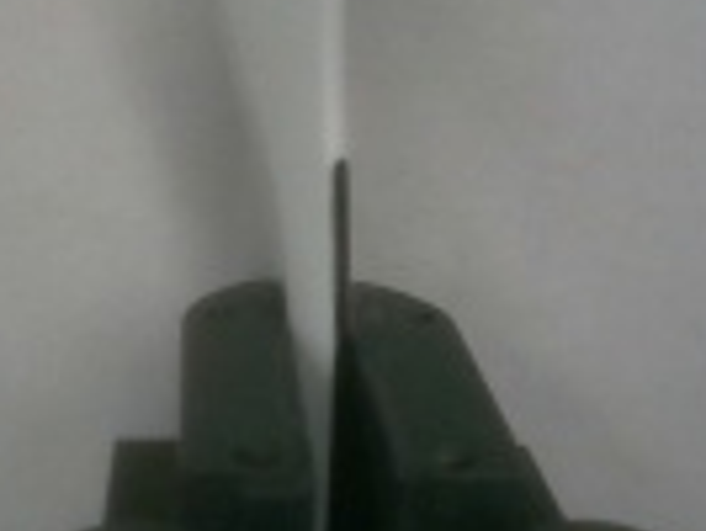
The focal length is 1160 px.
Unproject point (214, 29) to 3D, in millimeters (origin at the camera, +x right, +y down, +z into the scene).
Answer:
(-15, -25, 120)

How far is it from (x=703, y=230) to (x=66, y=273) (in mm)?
65

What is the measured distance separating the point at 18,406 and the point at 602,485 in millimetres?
57

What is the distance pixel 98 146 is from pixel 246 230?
0.69 inches

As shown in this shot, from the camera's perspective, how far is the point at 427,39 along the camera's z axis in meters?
0.123

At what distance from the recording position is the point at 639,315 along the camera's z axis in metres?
0.120

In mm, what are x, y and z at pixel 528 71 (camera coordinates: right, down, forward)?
(18, -20, 124)

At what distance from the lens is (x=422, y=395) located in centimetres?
7.9

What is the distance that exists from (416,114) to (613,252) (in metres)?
0.024

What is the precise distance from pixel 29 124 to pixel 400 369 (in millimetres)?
53

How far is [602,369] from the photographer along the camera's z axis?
11.8 centimetres

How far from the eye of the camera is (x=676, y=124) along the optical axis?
0.125 meters

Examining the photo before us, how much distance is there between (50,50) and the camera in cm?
11.7

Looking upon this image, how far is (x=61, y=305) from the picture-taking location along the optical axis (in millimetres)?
112

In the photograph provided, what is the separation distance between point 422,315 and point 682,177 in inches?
1.74

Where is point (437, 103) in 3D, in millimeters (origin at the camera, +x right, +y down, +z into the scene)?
(8, -17, 122)

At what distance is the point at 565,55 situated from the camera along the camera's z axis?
0.125 metres

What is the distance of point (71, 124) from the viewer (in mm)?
116
